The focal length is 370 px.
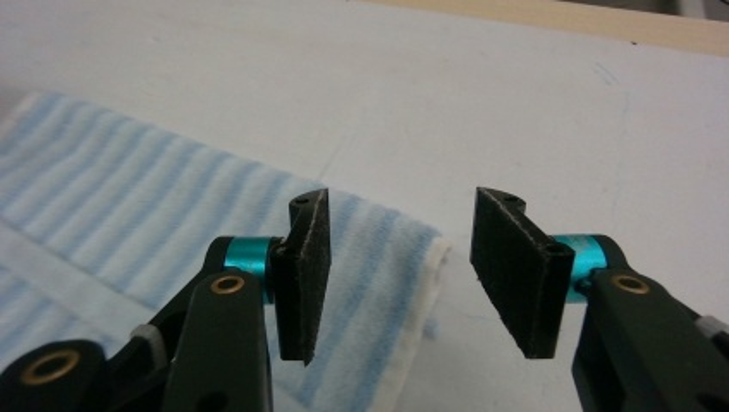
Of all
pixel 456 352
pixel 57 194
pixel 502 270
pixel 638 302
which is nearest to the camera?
pixel 638 302

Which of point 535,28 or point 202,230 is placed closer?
point 202,230

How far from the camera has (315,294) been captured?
90mm

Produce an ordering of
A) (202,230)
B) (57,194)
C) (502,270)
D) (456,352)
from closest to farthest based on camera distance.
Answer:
1. (502,270)
2. (456,352)
3. (202,230)
4. (57,194)

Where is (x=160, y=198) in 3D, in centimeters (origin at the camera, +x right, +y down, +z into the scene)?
(-10.4, -0.4, 19.0)

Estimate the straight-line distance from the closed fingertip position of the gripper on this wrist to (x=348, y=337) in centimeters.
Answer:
5.4

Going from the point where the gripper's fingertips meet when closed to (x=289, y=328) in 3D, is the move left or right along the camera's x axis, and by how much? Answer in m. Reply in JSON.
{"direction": "left", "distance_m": 0.025}

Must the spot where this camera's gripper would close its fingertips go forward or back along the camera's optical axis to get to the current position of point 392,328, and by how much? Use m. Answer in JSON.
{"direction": "forward", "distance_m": 0.030}

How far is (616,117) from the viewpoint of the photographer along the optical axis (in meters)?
0.19

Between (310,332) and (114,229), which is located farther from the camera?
(114,229)

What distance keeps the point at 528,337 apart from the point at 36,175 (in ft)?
0.84

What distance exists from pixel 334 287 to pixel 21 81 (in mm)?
284

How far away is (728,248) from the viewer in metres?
0.15

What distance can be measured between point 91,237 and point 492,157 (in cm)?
20.1

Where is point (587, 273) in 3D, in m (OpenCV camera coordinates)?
(0.046, 0.014, 0.077)

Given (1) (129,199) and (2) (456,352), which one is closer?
(2) (456,352)

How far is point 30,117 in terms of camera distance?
239 mm

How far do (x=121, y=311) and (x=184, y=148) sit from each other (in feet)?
0.31

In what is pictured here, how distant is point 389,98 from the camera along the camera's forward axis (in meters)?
0.22

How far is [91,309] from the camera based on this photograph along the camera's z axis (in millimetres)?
158

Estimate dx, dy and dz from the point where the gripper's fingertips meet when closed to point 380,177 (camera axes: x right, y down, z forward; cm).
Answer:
(0.0, -2.3, 7.2)

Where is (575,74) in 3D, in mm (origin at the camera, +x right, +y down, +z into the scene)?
(123, -77, 215)

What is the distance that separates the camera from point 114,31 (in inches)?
11.50

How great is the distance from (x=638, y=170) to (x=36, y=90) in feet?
1.21

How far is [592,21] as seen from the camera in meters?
0.25

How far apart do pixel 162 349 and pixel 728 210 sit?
214 millimetres

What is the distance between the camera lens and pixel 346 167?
0.19m
